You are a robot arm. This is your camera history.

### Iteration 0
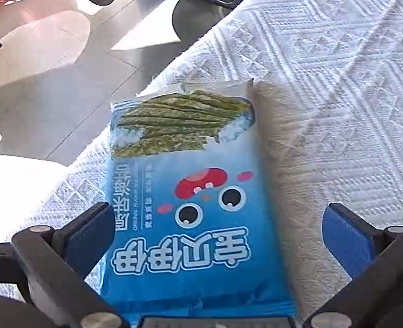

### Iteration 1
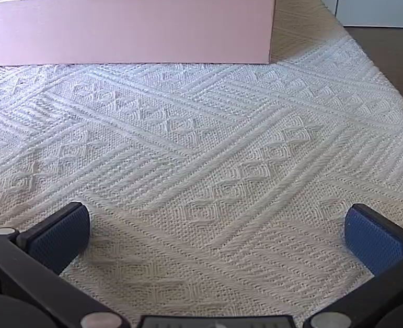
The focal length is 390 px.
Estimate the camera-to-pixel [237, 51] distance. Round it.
Somewhere near 9 inches.

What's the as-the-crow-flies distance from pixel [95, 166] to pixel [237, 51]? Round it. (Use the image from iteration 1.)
About 5 inches apart.

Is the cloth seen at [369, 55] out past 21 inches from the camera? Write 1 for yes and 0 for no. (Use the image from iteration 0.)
0

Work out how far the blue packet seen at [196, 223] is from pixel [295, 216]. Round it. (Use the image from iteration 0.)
~2 inches

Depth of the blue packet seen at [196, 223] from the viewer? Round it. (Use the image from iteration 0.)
It's 7 inches away.

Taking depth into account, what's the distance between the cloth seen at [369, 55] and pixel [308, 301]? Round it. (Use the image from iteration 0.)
Around 7 inches.

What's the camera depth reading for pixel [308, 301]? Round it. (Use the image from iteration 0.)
Roughly 7 inches.

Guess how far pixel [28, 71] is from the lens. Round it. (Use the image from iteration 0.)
It's about 48 inches away.

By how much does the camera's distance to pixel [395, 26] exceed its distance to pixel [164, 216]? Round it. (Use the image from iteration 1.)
Roughly 49 inches.

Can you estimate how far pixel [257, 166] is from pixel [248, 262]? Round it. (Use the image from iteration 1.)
About 2 inches.

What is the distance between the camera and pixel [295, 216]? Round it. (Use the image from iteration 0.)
8 inches or so.

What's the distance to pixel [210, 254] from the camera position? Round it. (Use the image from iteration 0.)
Approximately 7 inches.

